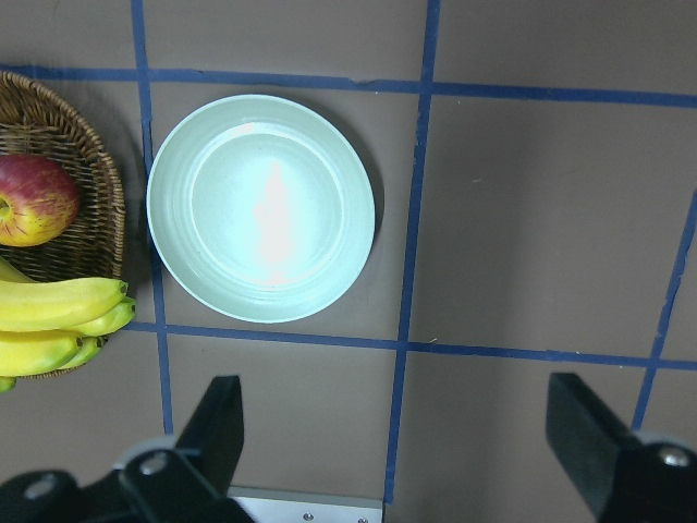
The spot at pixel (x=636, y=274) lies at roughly 46 cm from the camera.
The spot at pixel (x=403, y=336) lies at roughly 49 cm from the camera.
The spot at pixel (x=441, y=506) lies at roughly 55 cm from the camera.
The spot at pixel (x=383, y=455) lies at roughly 53 cm from the camera.
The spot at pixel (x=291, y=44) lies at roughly 41 cm from the camera.
